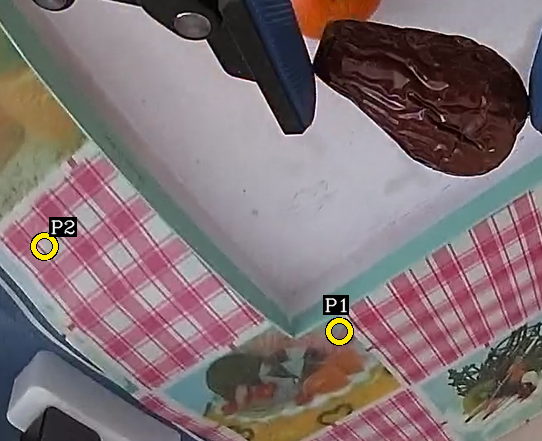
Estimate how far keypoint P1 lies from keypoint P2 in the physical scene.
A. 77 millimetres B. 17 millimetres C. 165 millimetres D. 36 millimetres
C.

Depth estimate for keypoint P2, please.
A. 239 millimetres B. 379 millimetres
A.

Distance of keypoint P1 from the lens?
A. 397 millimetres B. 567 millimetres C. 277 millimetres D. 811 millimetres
C.

